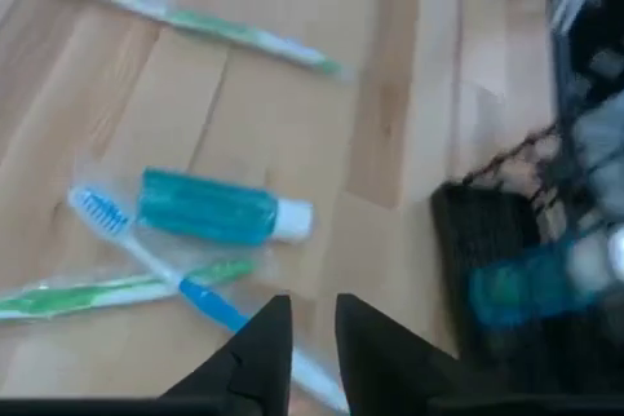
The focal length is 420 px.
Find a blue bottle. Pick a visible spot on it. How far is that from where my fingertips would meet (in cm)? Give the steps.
Where the fingertips would meet: at (318, 309), depth ≈ 11.0 cm
Blue bottle: at (191, 206), depth ≈ 21.1 cm
Forward = object depth − fingertip depth = 21.1 − 11.0 = 10.1 cm
Right of the fingertips ≈ -5.4 cm
Down from the fingertips ≈ -3.4 cm
Straight-line distance = √(forward² + right² + down²) = √(10.1² + (-5.4)² + (-3.4)²) = 11.9 cm
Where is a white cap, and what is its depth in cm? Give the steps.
Location: (295, 211)
Edges: (290, 240), (297, 201)
Span in the image = √((297 − 290)² + (240 − 201)²) = 40 px
Physical span ≈ 2.2 cm
Distance from the camera = focal length × physical span ÷ span in the image = 420 × 2.2 ÷ 40 = 23.1 cm
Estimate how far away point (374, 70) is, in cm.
30.9
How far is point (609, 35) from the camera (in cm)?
50.1
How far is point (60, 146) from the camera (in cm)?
21.9
